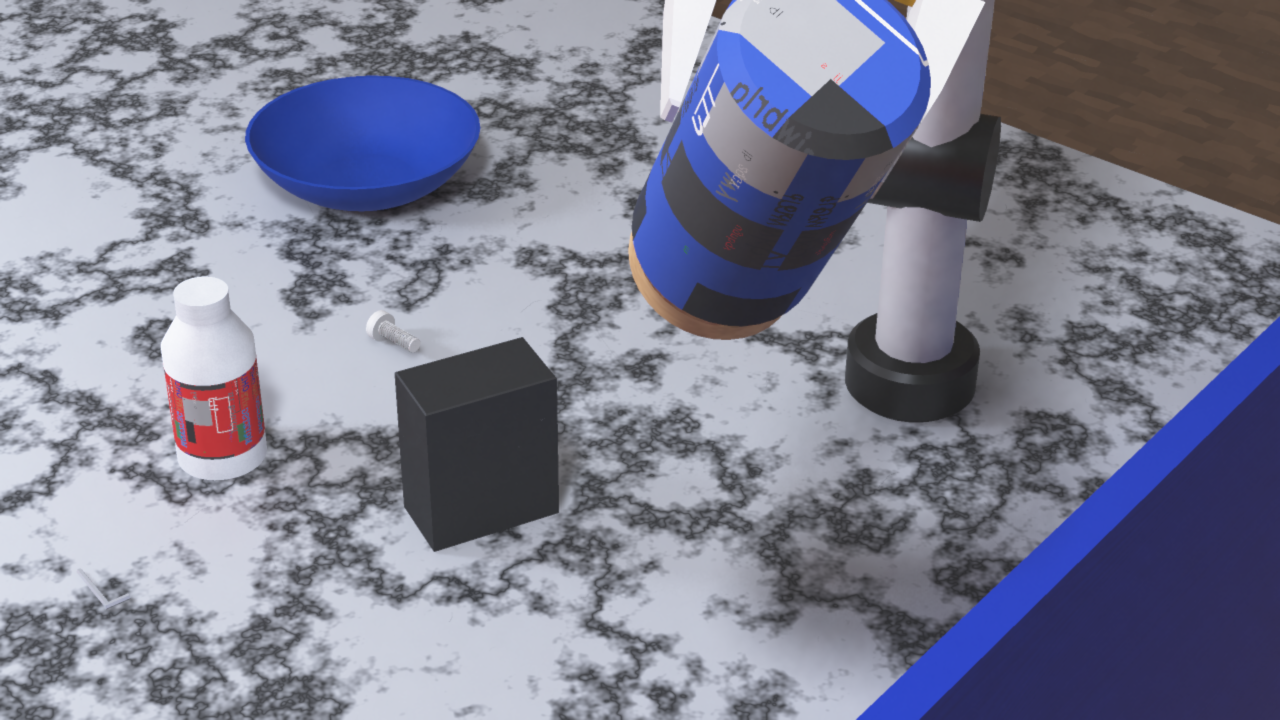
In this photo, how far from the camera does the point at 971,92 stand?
1151 millimetres

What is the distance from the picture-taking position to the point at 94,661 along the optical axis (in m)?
1.080

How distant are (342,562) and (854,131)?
0.556 meters

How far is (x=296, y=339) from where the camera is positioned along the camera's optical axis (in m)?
1.321

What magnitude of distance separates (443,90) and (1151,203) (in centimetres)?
51.0

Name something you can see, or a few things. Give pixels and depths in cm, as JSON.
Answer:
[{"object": "bolt", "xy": [388, 330], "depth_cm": 130.8}, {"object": "box", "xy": [478, 442], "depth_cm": 112.6}]

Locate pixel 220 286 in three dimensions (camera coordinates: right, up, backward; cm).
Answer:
(-23.4, 4.1, -116.4)

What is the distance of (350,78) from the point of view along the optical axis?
1.520m

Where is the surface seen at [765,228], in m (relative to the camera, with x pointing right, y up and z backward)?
(0.043, 0.045, -0.719)

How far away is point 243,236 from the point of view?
1.422 m

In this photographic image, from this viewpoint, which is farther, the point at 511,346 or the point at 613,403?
the point at 613,403

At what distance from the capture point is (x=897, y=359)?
49.17 inches

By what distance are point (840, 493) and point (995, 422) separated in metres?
0.121

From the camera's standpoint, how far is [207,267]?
4.558ft

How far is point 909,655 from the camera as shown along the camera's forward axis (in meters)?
1.090

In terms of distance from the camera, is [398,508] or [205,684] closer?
[205,684]

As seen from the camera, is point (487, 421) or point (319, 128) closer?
point (487, 421)

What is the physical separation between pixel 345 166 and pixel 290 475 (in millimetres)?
351
